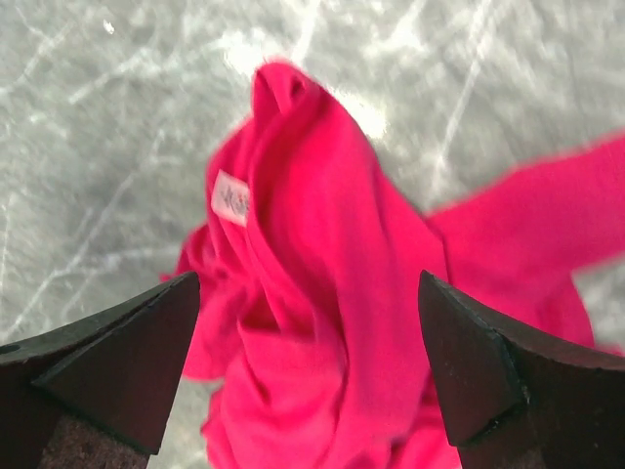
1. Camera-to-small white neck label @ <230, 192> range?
246 mm
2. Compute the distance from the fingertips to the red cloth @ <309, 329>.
65 mm
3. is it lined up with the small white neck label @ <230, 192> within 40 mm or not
no
